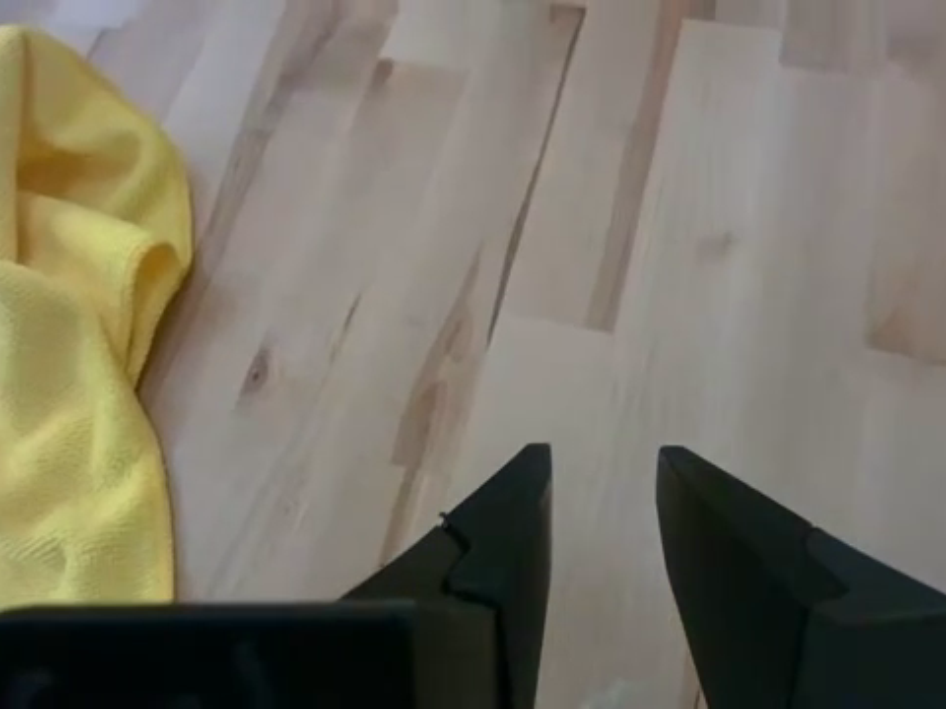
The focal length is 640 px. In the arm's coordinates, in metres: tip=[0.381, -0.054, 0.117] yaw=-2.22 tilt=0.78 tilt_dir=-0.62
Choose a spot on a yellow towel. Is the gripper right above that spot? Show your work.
Yellow towel: at (32, 355)
Going straight down, the gripper lands at: (590, 556)
Offset right in the image ≈ -0.194 m
Offset up in the image ≈ 0.067 m
Image right, in the arm's axes = (cos(yaw), sin(yaw)) = (cos(-2.22), sin(-2.22)) = (-0.605, -0.797)
Image up, in the arm's axes = (-sin(yaw), cos(yaw)) = (0.797, -0.605)
Move = offset right * image right + offset up * image up = -0.194 * (-0.605, -0.797) + 0.067 * (0.797, -0.605) = (0.171, 0.114) m
Target = tip + move = (0.381, -0.054) + (0.171, 0.114) = (0.552, 0.060) m
Distance to move = sqrt(0.171^2 + 0.114^2) = 0.206 m
Lined up (within 0.02 m)? 0.206 >= 0.02, so no
